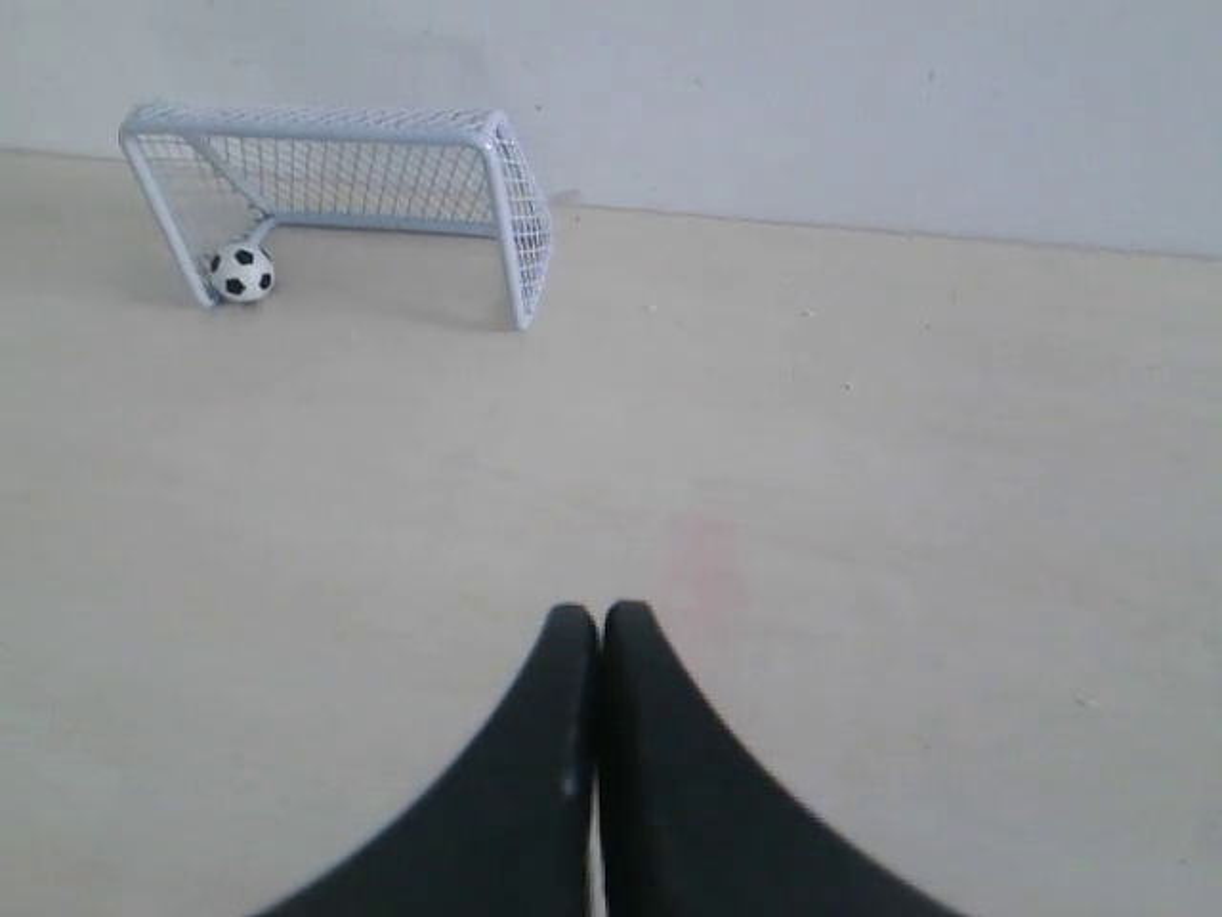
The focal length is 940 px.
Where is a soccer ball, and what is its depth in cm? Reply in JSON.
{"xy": [239, 268], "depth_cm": 55.9}
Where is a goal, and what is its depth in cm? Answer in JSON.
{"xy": [226, 172], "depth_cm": 57.7}
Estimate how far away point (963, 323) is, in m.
0.518
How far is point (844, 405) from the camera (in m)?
0.483
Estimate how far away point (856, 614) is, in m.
0.401
